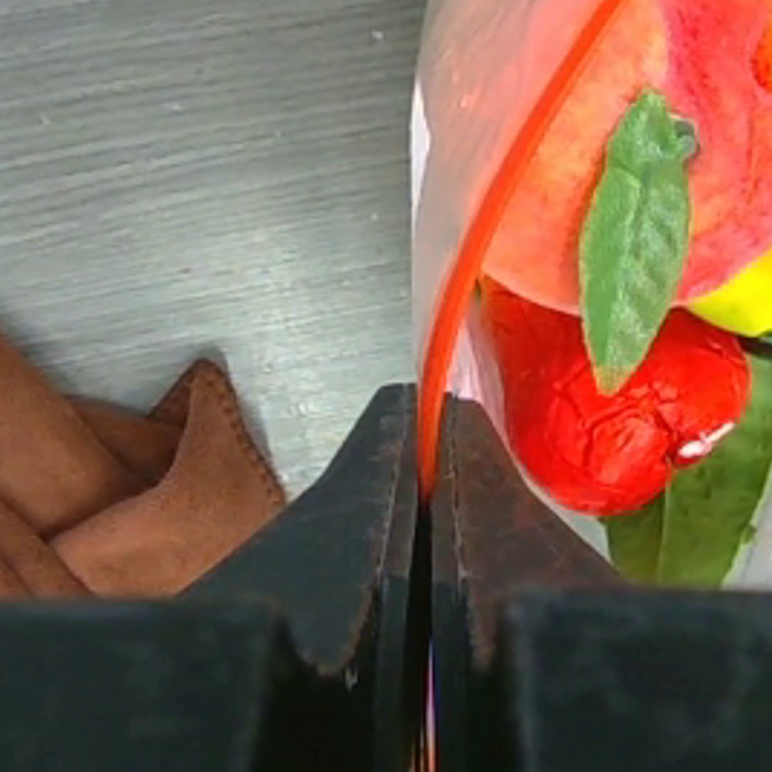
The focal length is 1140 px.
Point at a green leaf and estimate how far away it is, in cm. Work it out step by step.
Location: (638, 234)
Edges: (595, 374), (673, 115)
Size in pixels = sqrt((673 - 595)^2 + (374 - 115)^2) = 270 px
Actual size: about 4.3 cm
Depth = focal length * actual size / size in pixels = 1140 * 4.3 / 270 = 18.2 cm
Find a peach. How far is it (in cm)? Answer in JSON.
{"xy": [727, 33], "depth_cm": 18.0}
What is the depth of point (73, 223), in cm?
32.1
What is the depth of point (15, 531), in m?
0.307
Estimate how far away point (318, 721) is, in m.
0.046
